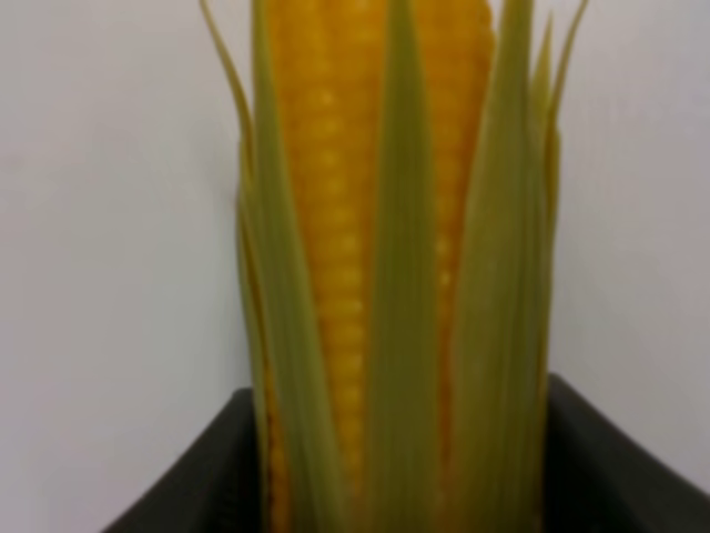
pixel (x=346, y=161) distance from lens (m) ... 0.10
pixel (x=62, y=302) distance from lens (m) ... 0.16
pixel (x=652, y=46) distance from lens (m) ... 0.15
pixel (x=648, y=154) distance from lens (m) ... 0.15
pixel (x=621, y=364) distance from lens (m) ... 0.15
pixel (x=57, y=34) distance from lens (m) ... 0.16
